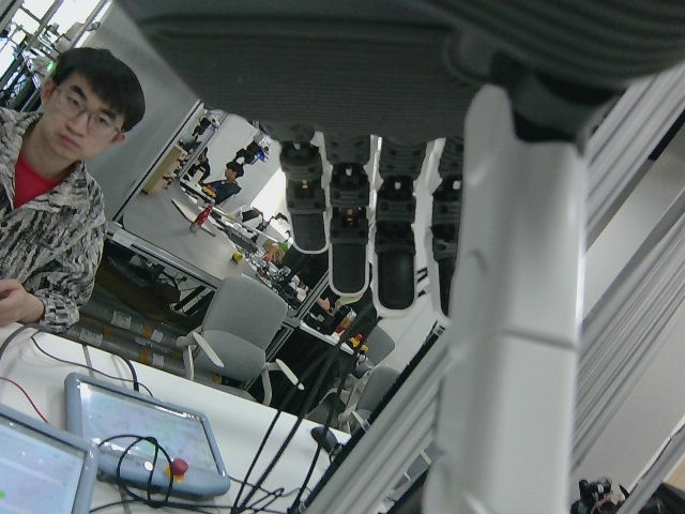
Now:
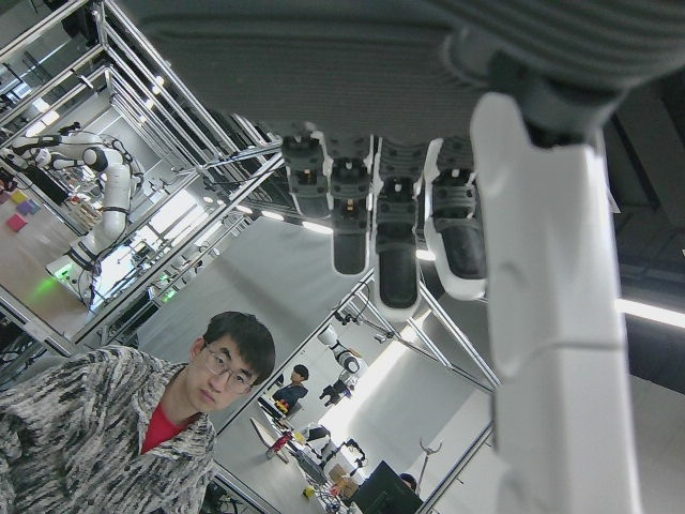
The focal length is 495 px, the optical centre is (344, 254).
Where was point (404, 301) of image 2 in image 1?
moved
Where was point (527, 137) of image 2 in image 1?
moved
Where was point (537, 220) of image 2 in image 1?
moved
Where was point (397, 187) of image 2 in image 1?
moved
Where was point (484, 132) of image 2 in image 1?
moved
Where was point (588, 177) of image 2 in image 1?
moved
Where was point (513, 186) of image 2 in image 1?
moved
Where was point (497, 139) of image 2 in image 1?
moved
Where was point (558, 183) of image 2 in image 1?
moved
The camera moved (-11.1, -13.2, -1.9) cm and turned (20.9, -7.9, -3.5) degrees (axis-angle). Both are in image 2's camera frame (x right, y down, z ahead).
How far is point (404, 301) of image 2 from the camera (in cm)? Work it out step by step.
Match in image 1: it moved, so can't triangulate
Depth ≈ 20.4 cm
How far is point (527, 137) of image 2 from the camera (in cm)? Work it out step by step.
Match in image 1: it moved, so can't triangulate
Depth ≈ 8.7 cm
